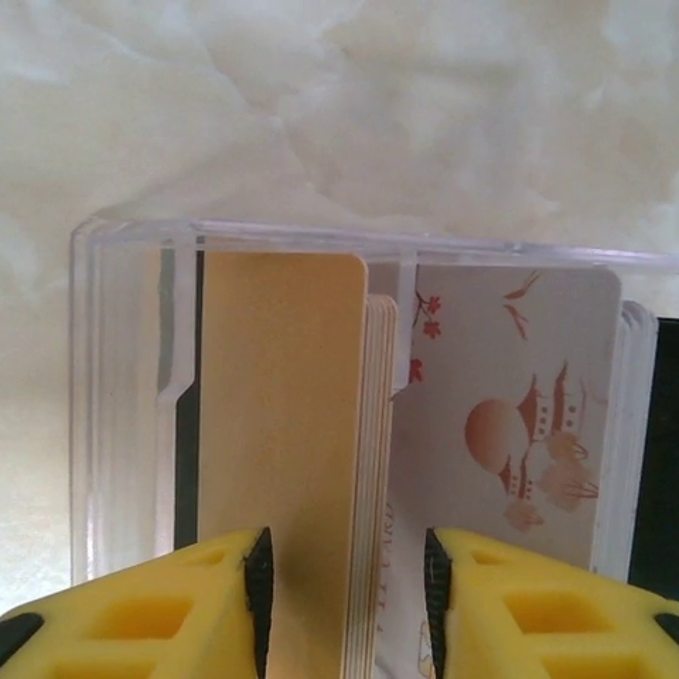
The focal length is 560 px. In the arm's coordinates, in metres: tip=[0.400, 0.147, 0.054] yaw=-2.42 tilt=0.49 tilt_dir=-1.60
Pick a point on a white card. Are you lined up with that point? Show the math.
White card: at (517, 410)
Going straight down, the gripper lands at: (350, 555)
Offset right in the image ≈ 0.027 m
Offset up in the image ≈ 0.024 m
Image right, in the arm's axes = (cos(yaw), sin(yaw)) = (cos(-2.42), sin(-2.42)) = (-0.751, -0.661)
Image up, in the arm's axes = (-sin(yaw), cos(yaw)) = (0.661, -0.751)
Move = offset right × image right + offset up × image up = 0.027 × (-0.751, -0.661) + 0.024 × (0.661, -0.751) = (-0.004, -0.036) m
Target = tip + move = (0.400, 0.147) + (-0.004, -0.036) = (0.396, 0.111) m
Distance to move = √((-0.004)² + (-0.036)²) = 0.036 m
Lined up (within 0.02 m)? 0.036 ≥ 0.02, so no
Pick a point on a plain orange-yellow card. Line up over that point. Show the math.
Plain orange-yellow card: at (283, 410)
Going straight down, the gripper lands at: (350, 555)
Offset right in the image ≈ -0.010 m
Offset up in the image ≈ 0.025 m
Image right, in the arm's axes = (cos(yaw), sin(yaw)) = (cos(-2.42), sin(-2.42)) = (-0.751, -0.661)
Image up, in the arm's axes = (-sin(yaw), cos(yaw)) = (0.661, -0.751)
Move = offset right × image right + offset up × image up = -0.010 × (-0.751, -0.661) + 0.025 × (0.661, -0.751) = (0.024, -0.012) m
Target = tip + move = (0.400, 0.147) + (0.024, -0.012) = (0.424, 0.135) m
Distance to move = √(0.024² + (-0.012)²) = 0.027 m
Lined up before moving (within 0.02 m)? 0.027 ≥ 0.02, so no
